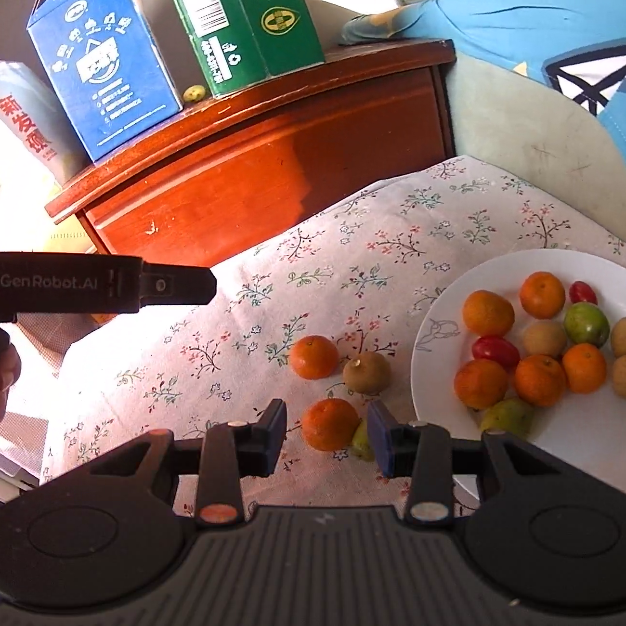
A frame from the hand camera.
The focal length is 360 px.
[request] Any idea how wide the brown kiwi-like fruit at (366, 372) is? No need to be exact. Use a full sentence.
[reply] To fit around the brown kiwi-like fruit at (366, 372), the fingers should spread 3 centimeters.
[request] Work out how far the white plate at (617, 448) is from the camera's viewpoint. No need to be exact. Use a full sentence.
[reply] The depth at the white plate at (617, 448) is 14 centimeters.
